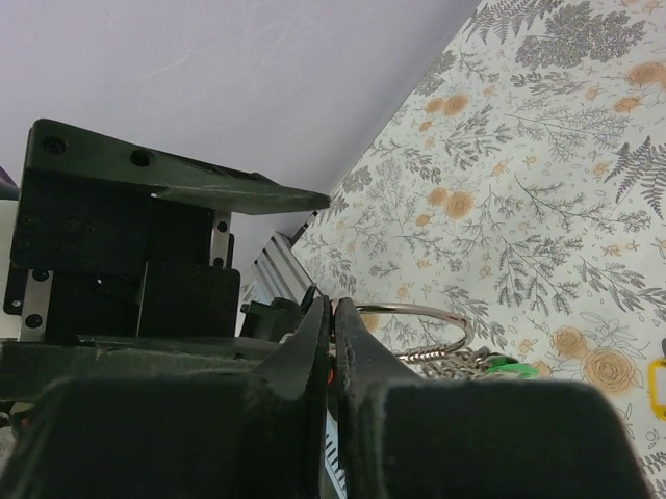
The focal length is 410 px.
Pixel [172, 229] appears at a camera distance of 0.203 m.
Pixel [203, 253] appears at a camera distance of 0.214 m.
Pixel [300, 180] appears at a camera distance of 0.783 m.
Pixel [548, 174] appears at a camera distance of 0.471 m.
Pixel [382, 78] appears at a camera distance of 0.743 m.
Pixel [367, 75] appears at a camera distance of 0.729 m.
